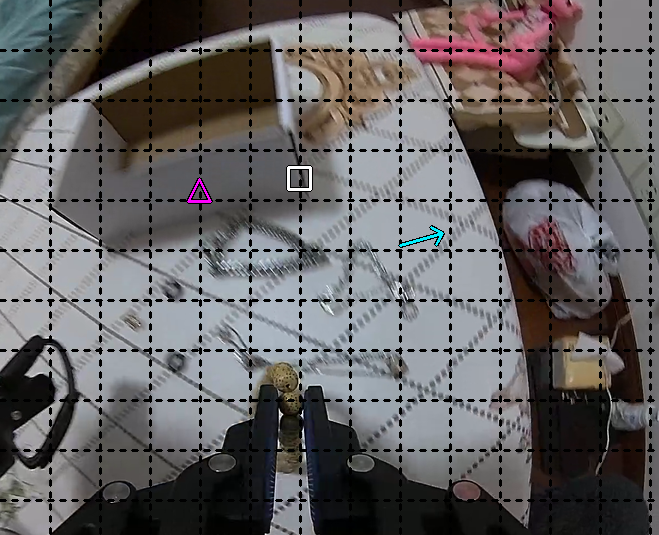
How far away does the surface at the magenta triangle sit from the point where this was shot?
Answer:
0.221 m.
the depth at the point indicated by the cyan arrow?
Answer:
0.228 m.
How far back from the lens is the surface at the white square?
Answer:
0.224 m.
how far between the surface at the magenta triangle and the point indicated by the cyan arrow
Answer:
0.168 m.
